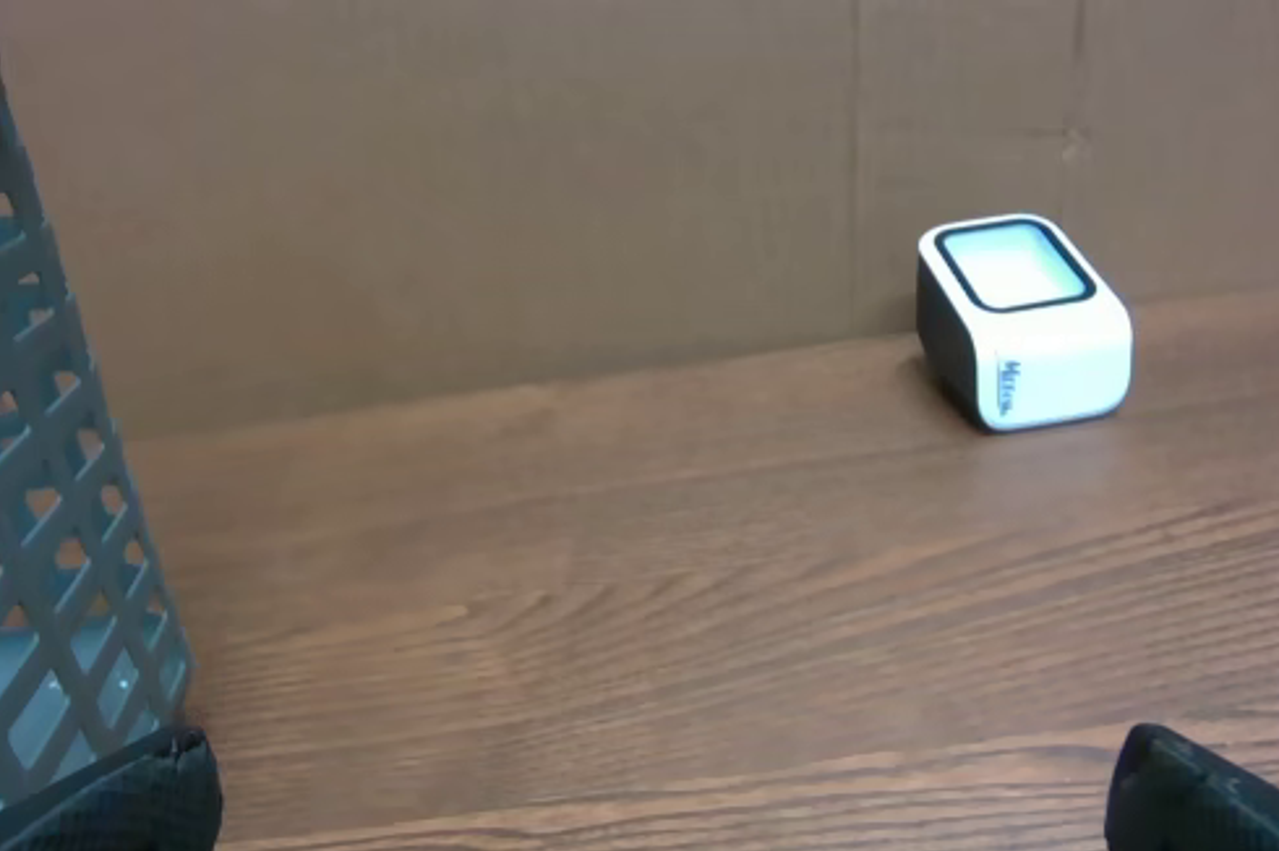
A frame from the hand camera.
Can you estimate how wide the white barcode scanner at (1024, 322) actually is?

Around 11 centimeters.

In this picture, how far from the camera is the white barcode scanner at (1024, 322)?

Around 47 centimeters.

